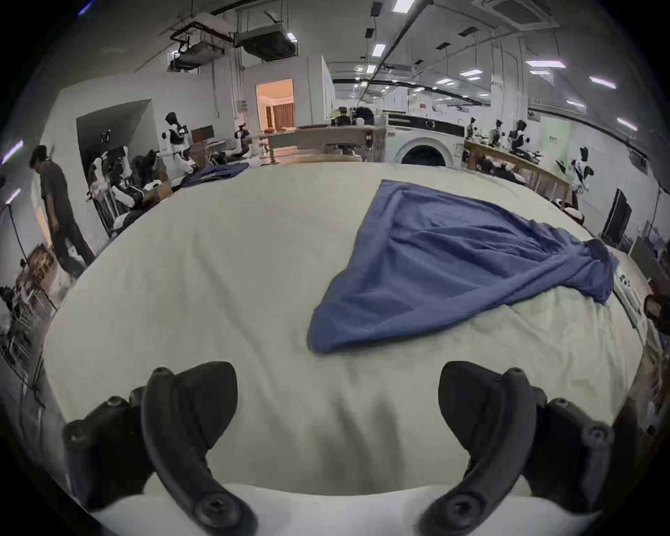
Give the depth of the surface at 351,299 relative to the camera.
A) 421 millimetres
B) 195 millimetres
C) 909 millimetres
B
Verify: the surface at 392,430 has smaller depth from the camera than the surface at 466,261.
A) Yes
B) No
A
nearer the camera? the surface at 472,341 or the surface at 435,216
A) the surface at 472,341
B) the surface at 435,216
A
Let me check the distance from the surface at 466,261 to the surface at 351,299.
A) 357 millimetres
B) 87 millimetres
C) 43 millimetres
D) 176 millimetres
D
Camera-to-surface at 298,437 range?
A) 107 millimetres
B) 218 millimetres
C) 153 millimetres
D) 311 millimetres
A
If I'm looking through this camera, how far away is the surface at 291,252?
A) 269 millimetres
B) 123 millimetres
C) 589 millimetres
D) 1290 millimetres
A
